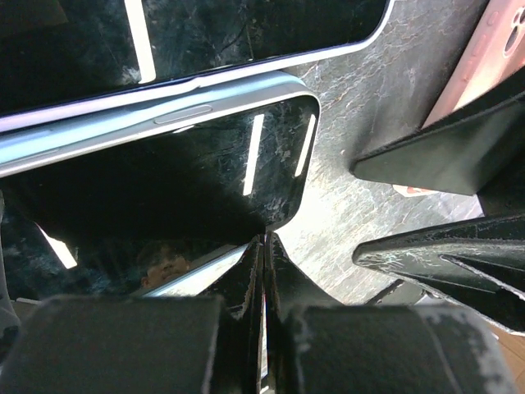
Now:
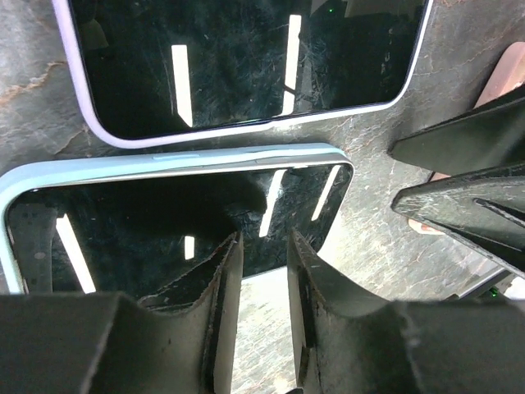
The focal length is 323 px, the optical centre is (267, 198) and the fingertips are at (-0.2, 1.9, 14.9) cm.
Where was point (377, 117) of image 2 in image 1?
[351, 62]
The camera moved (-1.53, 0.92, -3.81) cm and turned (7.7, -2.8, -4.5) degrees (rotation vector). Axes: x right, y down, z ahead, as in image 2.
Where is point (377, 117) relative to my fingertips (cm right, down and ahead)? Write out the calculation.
Match in image 1: (351, 62)
Lens distortion: small
Corrected for the turn = (351, 62) rotated by (-7.7, 2.8, 4.5) degrees = (372, 116)
Shift in x = 372 - 377 = -5 px, too small to triangulate
Estimated depth ≈ 18.4 cm
Right of the camera = (x - centre x) · depth / focal length = (377 - 267) · 18.4 / 323 = 6.3 cm
Down from the camera = (y - centre y) · depth / focal length = (117 - 198) · 18.4 / 323 = -4.6 cm
From the fingertips = (right, down, depth) - fingertips = (6.3, -4.6, 18.4) - (-0.2, 1.9, 14.9) = (6.5, -6.5, 3.5) cm
Would closing now pinch that exact spot? no
